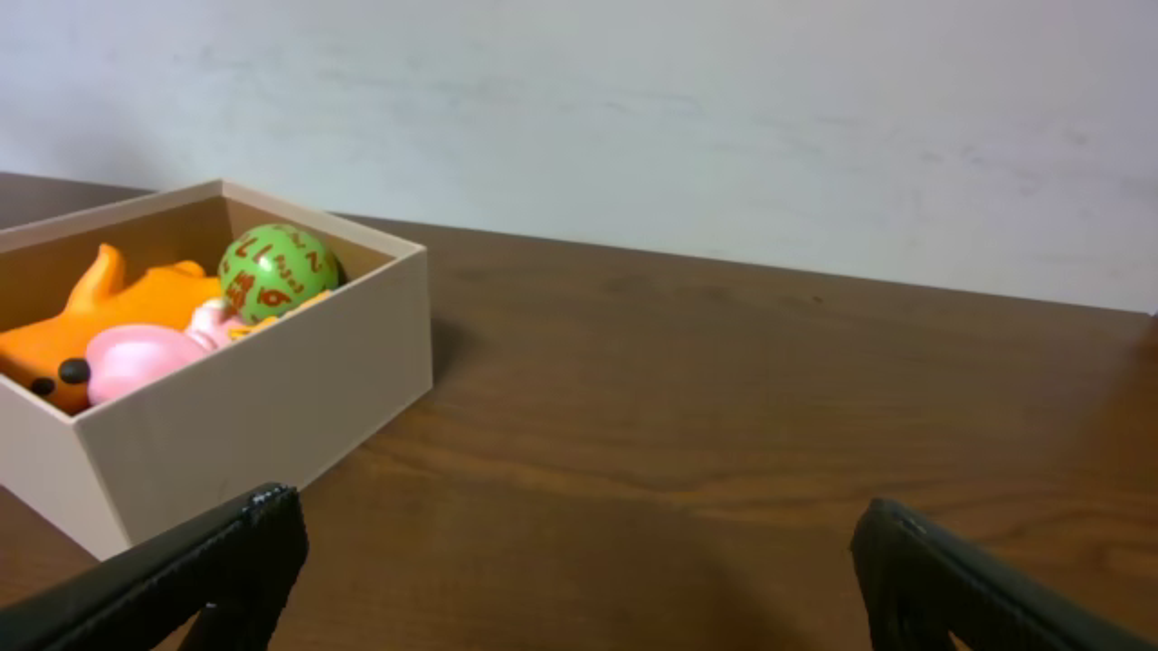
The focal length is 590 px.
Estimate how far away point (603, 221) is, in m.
0.607
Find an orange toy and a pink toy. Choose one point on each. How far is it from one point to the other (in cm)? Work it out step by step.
Orange toy: pixel (42, 346), depth ≈ 29.3 cm
Pink toy: pixel (134, 353), depth ≈ 28.4 cm
Offset across the image ≈ 5.3 cm
Depth offset = 29.3 - 28.4 = 0.9 cm
Straight-line distance = √(offset across the image² + depth offset²) = √(5.3² + 0.9²) = 5.4 cm
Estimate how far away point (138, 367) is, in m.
0.281
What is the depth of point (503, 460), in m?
0.337
